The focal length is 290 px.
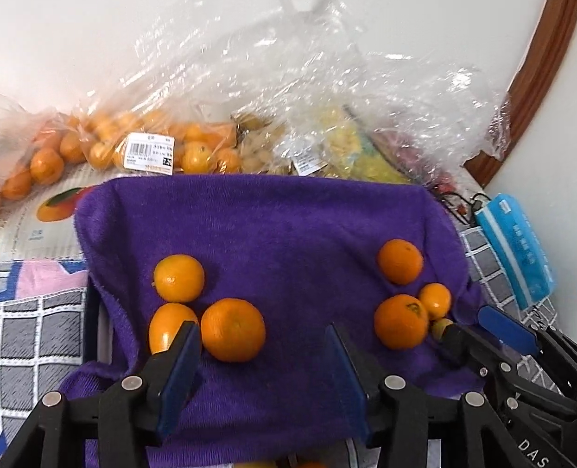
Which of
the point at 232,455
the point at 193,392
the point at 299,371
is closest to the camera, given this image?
the point at 232,455

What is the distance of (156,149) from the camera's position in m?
0.241

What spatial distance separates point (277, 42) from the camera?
25.0 cm

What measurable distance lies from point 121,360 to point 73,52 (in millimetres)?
325

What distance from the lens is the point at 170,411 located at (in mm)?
65

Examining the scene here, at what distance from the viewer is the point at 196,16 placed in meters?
0.190

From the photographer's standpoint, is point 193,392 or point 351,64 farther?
point 351,64

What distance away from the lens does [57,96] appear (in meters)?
0.232

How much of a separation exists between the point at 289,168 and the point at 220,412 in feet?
0.728

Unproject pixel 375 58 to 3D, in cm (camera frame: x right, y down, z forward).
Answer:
(9.5, -18.7, 25.2)

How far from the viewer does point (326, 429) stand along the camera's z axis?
132mm

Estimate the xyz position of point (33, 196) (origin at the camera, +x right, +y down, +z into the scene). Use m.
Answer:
(-0.257, -0.045, 0.203)

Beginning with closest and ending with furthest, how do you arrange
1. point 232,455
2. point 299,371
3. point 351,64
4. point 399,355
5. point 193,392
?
point 232,455 → point 193,392 → point 299,371 → point 399,355 → point 351,64

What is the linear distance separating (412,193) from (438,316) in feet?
0.463

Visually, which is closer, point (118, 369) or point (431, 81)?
point (118, 369)

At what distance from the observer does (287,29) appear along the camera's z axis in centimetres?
24.9

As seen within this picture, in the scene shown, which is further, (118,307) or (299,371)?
(299,371)

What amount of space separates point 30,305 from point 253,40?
31.2 centimetres

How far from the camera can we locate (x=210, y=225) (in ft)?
0.766

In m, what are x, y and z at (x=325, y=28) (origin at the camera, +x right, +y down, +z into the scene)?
(0.048, -0.238, 0.264)

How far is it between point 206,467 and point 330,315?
14.3cm

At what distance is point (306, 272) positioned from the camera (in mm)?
232

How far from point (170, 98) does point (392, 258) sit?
0.831 feet
